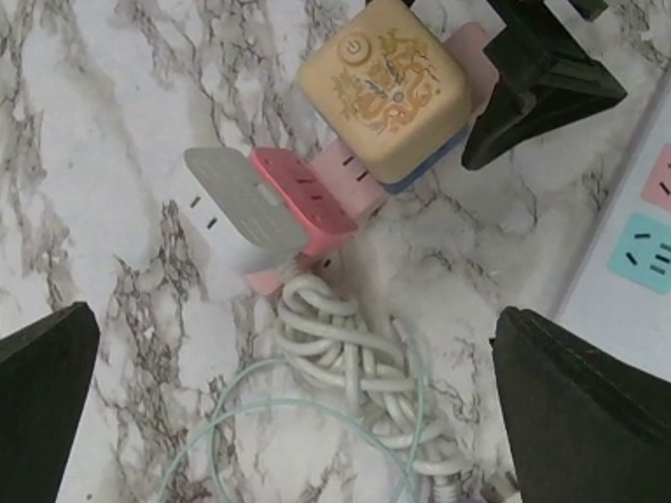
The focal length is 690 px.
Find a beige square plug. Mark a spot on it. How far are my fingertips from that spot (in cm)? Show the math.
Where the fingertips would meet: at (296, 328), depth ≈ 14.9 cm
Beige square plug: at (385, 84), depth ≈ 28.3 cm
Forward = object depth - fingertip depth = 28.3 - 14.9 = 13.4 cm
Right of the fingertips ≈ 3.1 cm
Down from the fingertips ≈ -8.4 cm
Distance = √(forward² + right² + down²) = √(13.4² + 3.1² + (-8.4)²) = 16.1 cm
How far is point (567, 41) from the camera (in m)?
0.252
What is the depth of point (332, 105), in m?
0.287
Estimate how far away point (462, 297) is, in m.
0.411
